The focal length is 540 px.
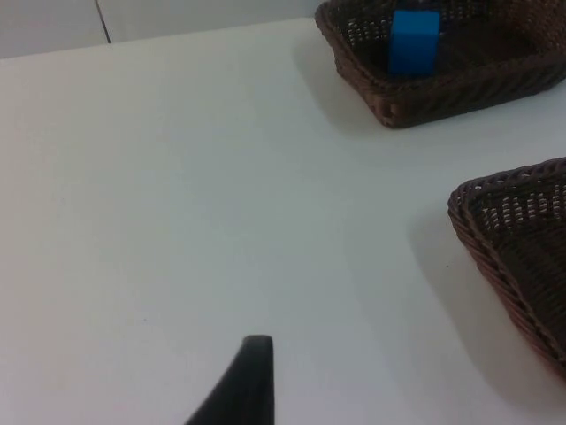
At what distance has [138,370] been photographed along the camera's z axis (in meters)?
0.423

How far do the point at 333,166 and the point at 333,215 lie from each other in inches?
2.69

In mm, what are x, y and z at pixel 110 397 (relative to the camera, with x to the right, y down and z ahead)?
(-132, 131, 410)

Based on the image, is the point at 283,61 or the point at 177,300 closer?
the point at 177,300

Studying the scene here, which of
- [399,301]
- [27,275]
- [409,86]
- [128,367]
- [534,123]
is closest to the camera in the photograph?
[128,367]

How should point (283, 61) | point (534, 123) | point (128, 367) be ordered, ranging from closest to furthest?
point (128, 367)
point (534, 123)
point (283, 61)

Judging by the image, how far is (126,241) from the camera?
508 millimetres

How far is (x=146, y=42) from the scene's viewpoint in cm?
72.6

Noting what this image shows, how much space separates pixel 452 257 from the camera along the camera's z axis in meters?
0.483

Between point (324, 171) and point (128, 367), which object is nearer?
point (128, 367)

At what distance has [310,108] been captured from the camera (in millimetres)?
627

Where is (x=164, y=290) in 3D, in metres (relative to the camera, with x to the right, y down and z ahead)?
(-0.106, 0.059, 0.470)

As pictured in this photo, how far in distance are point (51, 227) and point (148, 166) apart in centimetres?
11.2

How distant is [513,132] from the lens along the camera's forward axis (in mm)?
588

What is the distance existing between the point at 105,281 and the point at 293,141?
24.5 centimetres

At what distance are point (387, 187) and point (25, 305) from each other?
348 millimetres

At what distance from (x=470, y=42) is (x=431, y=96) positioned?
183 mm

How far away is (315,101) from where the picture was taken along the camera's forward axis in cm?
63.5

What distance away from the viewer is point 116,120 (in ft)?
2.043

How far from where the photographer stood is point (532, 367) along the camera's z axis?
1.362 ft

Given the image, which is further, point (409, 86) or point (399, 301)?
point (409, 86)

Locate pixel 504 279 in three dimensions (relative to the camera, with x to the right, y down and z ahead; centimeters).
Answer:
(15.8, 4.1, 39.7)

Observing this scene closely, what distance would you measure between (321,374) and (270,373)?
1.076ft
